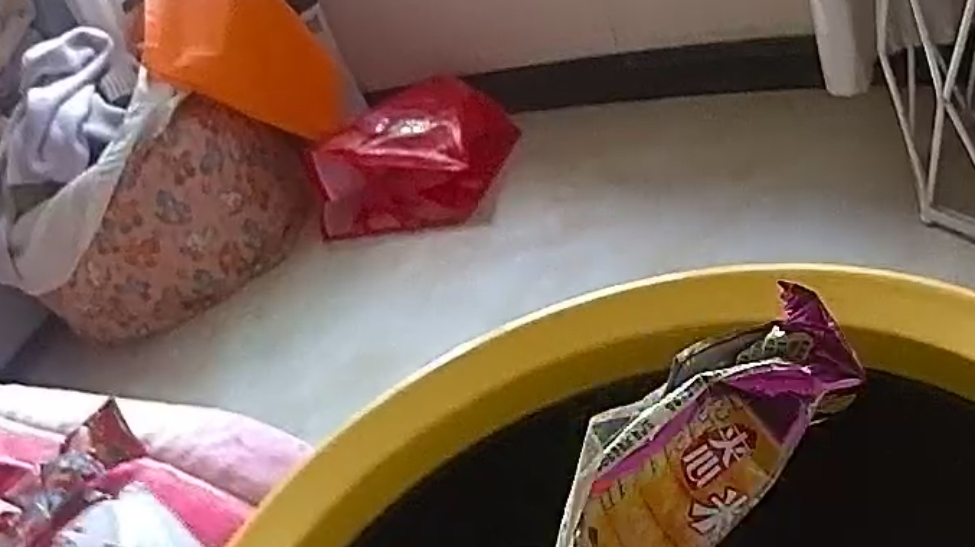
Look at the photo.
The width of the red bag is 37 cm.
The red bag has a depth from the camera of 146 cm.
